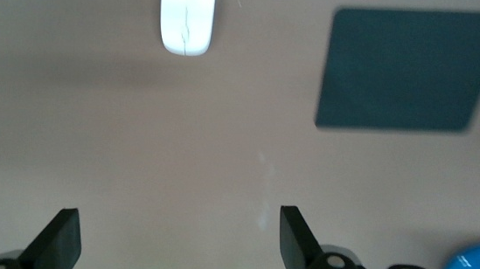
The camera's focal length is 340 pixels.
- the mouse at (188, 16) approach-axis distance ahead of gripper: 225 mm
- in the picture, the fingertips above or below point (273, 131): Below
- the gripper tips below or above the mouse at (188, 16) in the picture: Below
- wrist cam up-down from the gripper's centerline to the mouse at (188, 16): Up 120 mm
